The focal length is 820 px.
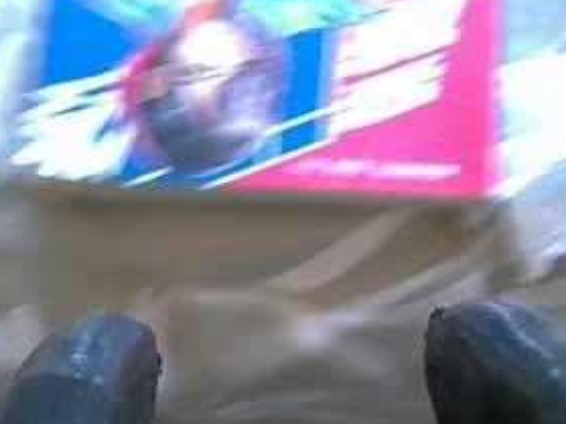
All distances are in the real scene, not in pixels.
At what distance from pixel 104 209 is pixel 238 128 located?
5.4 cm

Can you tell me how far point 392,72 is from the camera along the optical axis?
0.264 meters

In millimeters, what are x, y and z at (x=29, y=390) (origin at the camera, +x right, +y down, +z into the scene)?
(-23, 16, 71)

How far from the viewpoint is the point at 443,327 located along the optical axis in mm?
100

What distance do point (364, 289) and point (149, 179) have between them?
82 millimetres

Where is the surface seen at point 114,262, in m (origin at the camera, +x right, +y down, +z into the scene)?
(-0.059, 0.018, 0.281)

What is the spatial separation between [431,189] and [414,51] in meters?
0.045

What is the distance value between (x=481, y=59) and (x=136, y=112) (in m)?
0.111

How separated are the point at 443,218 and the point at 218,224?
75mm

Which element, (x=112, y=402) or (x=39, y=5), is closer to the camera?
(x=112, y=402)

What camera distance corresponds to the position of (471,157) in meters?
0.257

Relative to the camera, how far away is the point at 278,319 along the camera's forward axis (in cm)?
28.6

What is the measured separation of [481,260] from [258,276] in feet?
0.249

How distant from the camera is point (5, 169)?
0.891 ft

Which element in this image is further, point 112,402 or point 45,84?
point 45,84

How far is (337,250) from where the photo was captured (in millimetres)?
275

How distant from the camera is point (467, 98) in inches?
10.30

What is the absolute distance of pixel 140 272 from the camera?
0.924ft

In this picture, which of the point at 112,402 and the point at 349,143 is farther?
the point at 349,143

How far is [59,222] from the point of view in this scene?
0.276 m

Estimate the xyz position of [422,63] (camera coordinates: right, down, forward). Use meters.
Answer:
(0.044, -0.046, 0.265)
